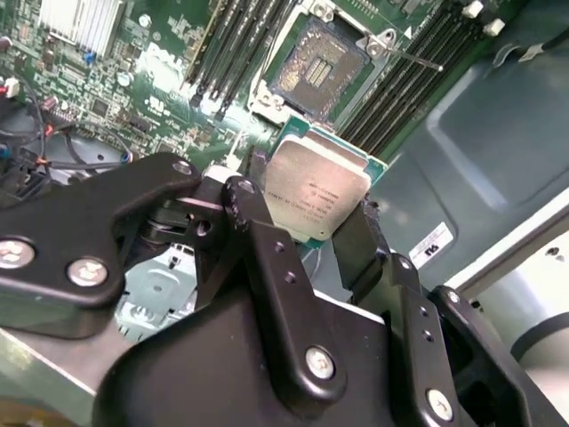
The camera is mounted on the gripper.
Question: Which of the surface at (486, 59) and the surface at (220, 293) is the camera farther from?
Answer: surface at (486, 59)

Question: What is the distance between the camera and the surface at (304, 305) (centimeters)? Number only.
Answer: 7

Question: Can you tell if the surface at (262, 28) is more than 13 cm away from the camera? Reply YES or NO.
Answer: YES

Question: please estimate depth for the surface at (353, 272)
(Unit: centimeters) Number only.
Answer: 14

